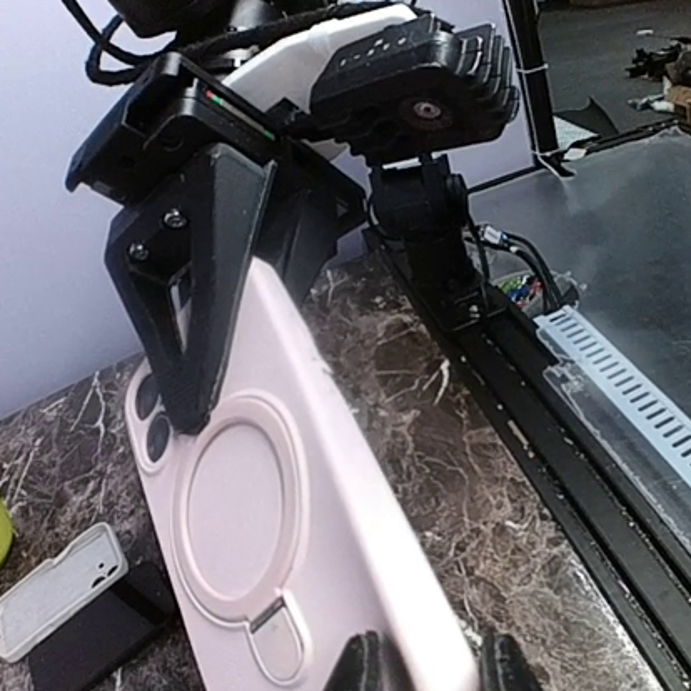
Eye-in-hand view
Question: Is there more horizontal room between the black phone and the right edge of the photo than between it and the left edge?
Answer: Yes.

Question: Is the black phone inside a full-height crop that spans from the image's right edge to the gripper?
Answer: No.

